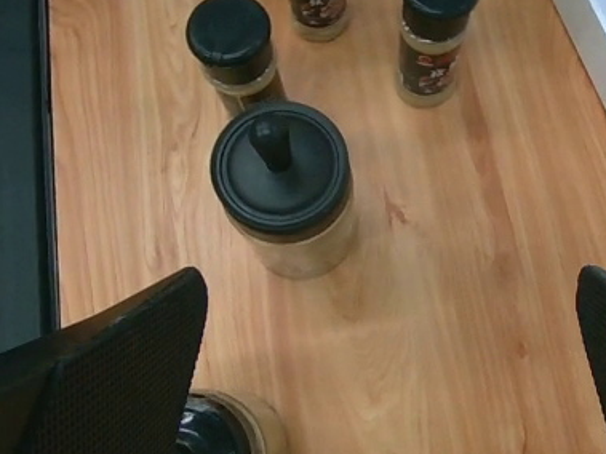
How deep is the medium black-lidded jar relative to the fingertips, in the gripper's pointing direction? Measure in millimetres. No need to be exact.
around 100 mm

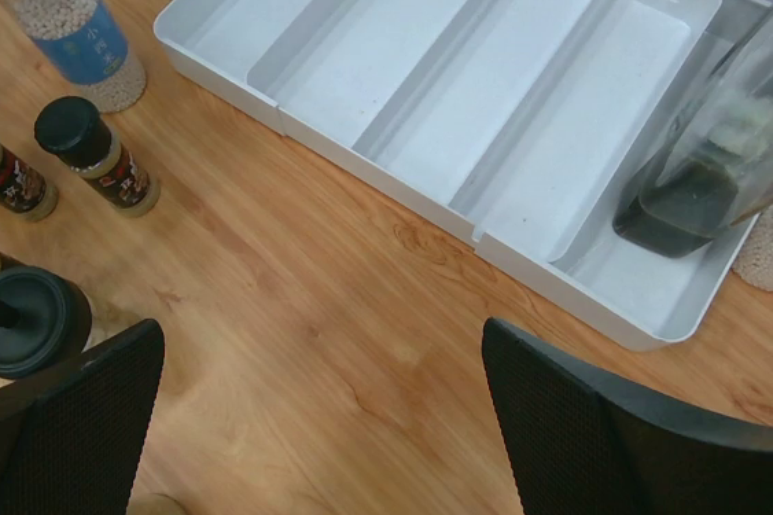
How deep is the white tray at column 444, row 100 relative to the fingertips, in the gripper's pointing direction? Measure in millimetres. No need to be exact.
around 288 mm

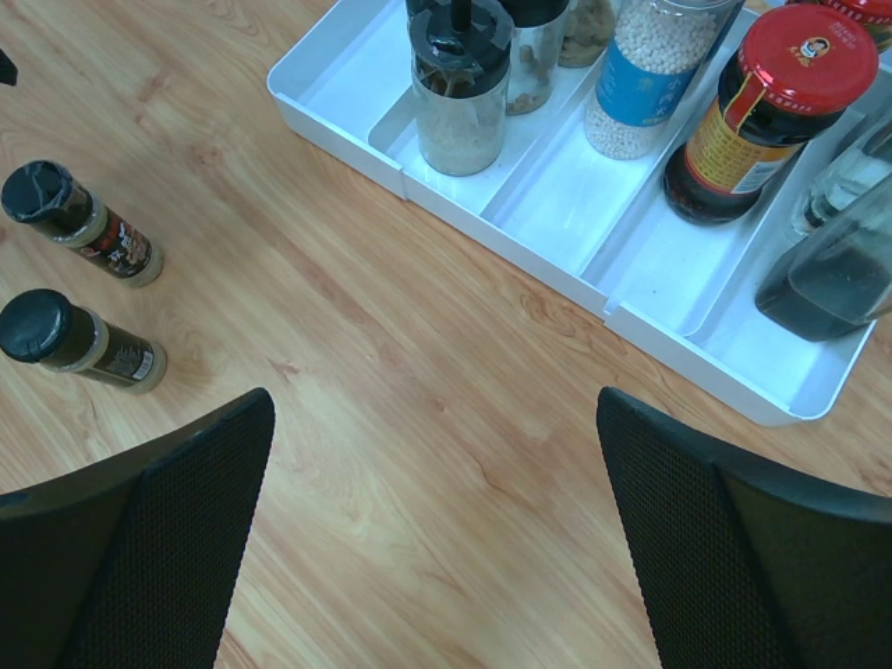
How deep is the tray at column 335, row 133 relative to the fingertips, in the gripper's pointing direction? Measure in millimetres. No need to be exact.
around 278 mm

